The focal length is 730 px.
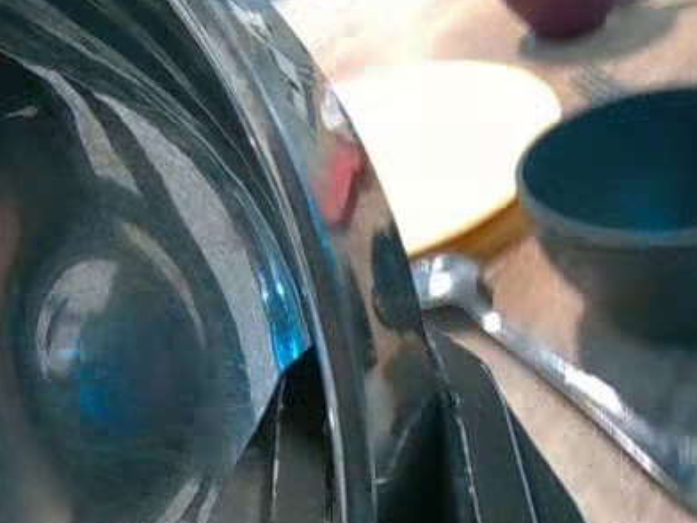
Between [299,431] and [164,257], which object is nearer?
[299,431]

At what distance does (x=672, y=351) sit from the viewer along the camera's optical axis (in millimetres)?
255

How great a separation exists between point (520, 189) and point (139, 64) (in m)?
0.178

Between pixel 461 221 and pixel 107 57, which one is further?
pixel 461 221

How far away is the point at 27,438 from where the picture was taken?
14.8 centimetres

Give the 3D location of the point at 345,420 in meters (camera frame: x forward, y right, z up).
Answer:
(0.066, 0.000, -0.015)

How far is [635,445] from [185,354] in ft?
0.526

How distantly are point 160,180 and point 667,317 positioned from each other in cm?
18.7

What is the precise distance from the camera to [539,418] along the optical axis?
24.8cm

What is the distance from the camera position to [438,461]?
75 mm

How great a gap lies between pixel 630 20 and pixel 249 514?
0.470m

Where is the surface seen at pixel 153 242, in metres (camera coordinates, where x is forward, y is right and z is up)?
(0.127, -0.035, 0.003)

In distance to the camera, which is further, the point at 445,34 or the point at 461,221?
the point at 445,34

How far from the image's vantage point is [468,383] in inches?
3.13

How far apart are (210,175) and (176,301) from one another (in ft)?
0.085

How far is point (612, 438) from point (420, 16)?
43.5 centimetres

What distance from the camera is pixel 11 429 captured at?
0.491ft

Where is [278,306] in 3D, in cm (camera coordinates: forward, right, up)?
(11.4, -1.1, -0.7)

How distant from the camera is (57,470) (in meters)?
0.147

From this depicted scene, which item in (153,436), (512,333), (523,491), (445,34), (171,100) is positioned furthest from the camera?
(445,34)

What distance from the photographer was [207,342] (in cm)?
12.7

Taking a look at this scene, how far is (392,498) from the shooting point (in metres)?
0.069

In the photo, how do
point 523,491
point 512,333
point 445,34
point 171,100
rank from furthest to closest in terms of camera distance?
1. point 445,34
2. point 512,333
3. point 171,100
4. point 523,491
